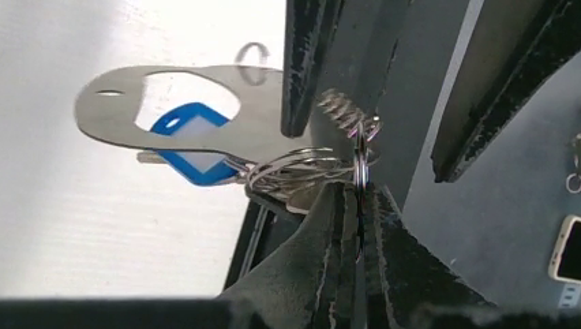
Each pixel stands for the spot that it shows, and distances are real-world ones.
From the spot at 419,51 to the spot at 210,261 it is 237 millimeters.
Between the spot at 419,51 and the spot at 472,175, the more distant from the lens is the spot at 472,175.
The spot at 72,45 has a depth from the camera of 345 millimeters.
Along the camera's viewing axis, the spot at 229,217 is 427 millimeters out.
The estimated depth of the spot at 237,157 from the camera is 168 millimeters.
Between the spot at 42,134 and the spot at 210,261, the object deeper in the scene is the spot at 210,261.
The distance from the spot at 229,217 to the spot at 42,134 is 135 millimeters.
